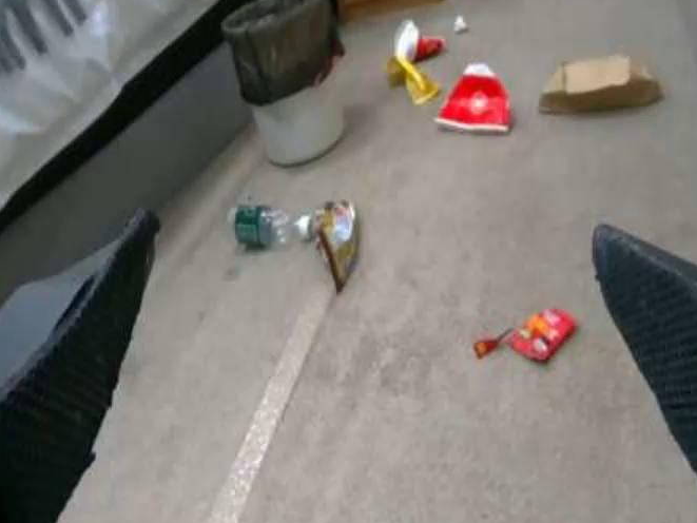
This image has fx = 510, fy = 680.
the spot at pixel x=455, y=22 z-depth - 1583 millimetres.
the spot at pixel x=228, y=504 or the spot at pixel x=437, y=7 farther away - The spot at pixel x=437, y=7.
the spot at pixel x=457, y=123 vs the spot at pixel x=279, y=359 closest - The spot at pixel x=279, y=359.
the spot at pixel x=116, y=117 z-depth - 1103 millimetres.
